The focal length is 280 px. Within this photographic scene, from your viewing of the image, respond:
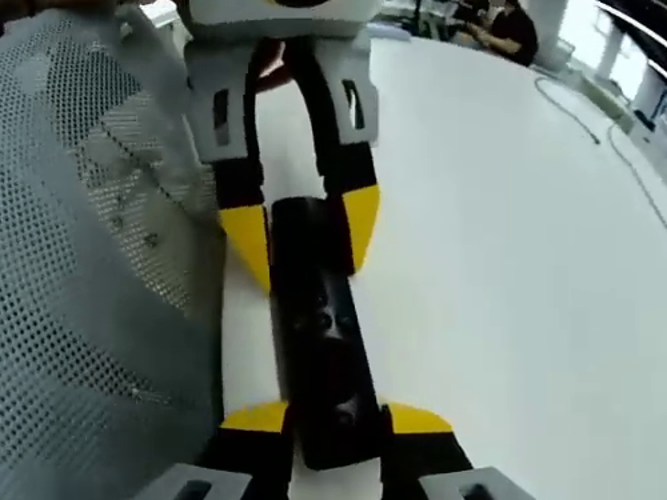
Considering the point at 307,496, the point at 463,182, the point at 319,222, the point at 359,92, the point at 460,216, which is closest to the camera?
the point at 307,496

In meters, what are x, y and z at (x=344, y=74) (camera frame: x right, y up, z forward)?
(0.005, 0.085, 0.117)

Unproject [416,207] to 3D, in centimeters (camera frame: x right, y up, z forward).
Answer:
(6.0, 3.1, 19.5)

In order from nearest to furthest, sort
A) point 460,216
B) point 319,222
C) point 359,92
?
point 359,92 → point 319,222 → point 460,216

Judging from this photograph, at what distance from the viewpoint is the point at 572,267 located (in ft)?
0.559

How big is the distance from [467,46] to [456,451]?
248.2 cm

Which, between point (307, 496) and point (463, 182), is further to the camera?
point (463, 182)

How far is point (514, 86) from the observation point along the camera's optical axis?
1.430 ft

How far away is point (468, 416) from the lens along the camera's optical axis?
114 millimetres

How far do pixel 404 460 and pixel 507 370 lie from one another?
10.2cm

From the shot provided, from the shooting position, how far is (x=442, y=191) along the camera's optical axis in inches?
8.15

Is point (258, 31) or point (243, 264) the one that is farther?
point (243, 264)

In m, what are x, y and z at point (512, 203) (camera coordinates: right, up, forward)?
(0.154, 0.043, 0.206)

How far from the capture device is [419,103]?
11.98 inches

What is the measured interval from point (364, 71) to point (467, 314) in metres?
0.143

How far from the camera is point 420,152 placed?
237 mm

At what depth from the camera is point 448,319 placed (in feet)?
0.480

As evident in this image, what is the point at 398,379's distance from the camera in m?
0.127

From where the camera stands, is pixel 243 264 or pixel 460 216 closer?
pixel 243 264

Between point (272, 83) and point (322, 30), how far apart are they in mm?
76

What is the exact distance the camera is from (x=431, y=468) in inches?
2.24

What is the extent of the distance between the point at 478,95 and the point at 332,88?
36.7 centimetres

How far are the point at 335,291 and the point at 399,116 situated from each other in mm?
227
